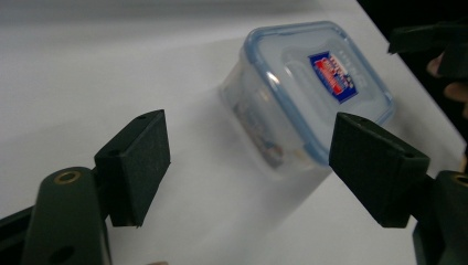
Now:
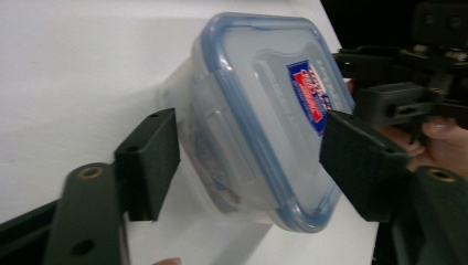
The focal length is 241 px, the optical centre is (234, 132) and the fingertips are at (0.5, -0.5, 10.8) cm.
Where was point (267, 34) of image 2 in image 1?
[291, 37]
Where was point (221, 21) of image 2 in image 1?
[255, 33]
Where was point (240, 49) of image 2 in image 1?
[270, 49]
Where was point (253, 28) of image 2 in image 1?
[279, 34]
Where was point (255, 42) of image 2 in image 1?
[282, 43]
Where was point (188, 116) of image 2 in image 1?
[241, 98]
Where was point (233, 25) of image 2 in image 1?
[264, 35]
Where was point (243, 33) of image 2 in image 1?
[272, 39]
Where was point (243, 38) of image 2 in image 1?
[272, 42]
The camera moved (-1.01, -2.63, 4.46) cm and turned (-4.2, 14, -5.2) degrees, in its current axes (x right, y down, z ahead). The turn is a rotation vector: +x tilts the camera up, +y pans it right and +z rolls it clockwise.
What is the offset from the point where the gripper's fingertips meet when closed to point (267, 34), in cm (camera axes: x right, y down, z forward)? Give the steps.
In image 1: (291, 37)
Lens distortion: small
Without the rotation = (291, 37) rotated by (4.2, -14, 5.2) degrees = (241, 22)
Disparity in x = 241 − 267 = -26 px
Pixels from centre = 241 − 234 = 7 px
Depth = (focal length × move right − pixels from centre × move ahead) ÷ disparity = (241 × (-1.01) − 7 × 4.46) ÷ (-26) = (-243.41 − 31.22) ÷ (-26) = -274.63 ÷ (-26) = 10.6 cm
Right of the camera = (x − centre x) × depth ÷ focal length = (267 − 234) × 10.6 ÷ 241 = 1.5 cm
Down from the camera = (y − centre y) × depth ÷ focal length = (34 − 132) × 10.6 ÷ 241 = -4.3 cm
Offset = (right, down, depth) − fingertips = (1.5, -4.3, 10.6) − (0.5, -0.5, 10.8) = (1.0, -3.8, -0.2) cm
Would closing now pinch that exact spot? no
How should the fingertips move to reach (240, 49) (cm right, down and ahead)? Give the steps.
In image 1: (270, 49)
Lens distortion: small, but there's too little parallax to triangulate reliably
Depth by eye ≈ 9.3 cm
Right of the camera = (x − centre x) × depth ÷ focal length = (240 − 234) × 9.3 ÷ 241 = 0.2 cm
Down from the camera = (y − centre y) × depth ÷ focal length = (49 − 132) × 9.3 ÷ 241 = -3.2 cm
Offset = (right, down, depth) − fingertips = (0.2, -3.2, 9.3) − (0.5, -0.5, 10.8) = (-0.3, -2.7, -1.5) cm
Would closing now pinch that exact spot? no
